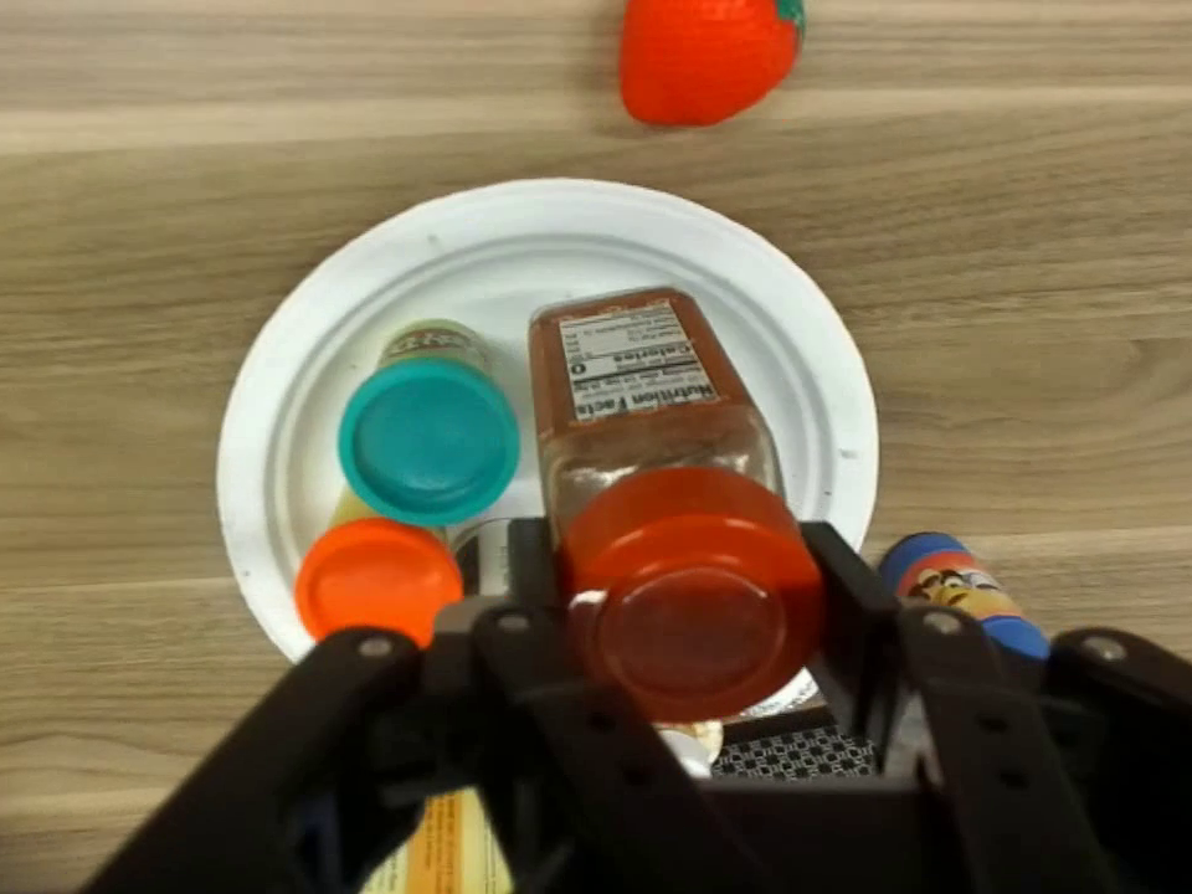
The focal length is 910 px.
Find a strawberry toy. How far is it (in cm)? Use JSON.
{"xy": [705, 47], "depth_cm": 22.2}
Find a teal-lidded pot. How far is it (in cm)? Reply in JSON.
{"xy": [430, 432], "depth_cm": 25.4}
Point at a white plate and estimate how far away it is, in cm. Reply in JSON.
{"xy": [501, 250], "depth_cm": 27.0}
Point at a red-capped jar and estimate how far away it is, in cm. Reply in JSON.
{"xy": [688, 573], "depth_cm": 14.2}
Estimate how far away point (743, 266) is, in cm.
26.9
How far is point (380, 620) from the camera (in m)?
0.282
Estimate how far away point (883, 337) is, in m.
0.303
